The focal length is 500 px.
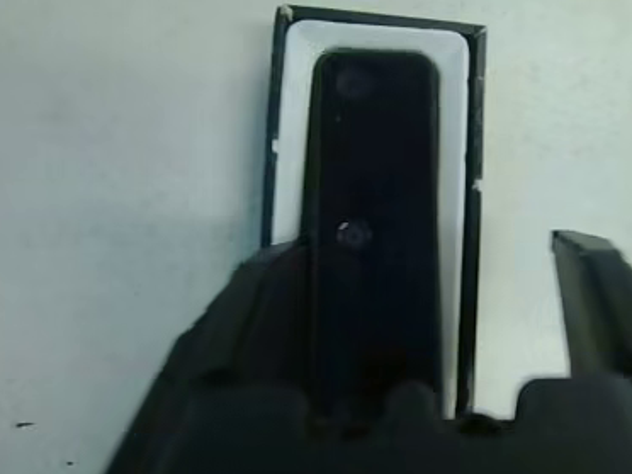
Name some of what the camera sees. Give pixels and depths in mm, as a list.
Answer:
- box (282,124): 123 mm

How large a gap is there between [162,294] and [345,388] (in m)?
0.06

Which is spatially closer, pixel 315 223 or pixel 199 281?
pixel 315 223

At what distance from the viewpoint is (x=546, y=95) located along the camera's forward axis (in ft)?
0.46

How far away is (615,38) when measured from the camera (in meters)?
0.14

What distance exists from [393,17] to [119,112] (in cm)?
7.3

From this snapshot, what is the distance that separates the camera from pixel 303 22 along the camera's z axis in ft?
0.41

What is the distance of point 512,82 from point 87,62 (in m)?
0.11

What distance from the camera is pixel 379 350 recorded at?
0.377ft

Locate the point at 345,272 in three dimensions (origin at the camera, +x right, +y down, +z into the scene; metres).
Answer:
(0.007, 0.008, 0.118)

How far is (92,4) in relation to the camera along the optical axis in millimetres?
146

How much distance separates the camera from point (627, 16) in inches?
5.59

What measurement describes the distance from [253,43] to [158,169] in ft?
0.14

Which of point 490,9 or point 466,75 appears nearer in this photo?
point 466,75

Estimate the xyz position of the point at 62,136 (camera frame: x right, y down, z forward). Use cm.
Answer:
(-6.2, -2.5, 14.4)

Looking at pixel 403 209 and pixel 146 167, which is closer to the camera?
pixel 403 209

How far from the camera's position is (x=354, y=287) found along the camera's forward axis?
0.384 ft

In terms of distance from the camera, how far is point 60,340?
14.0 cm
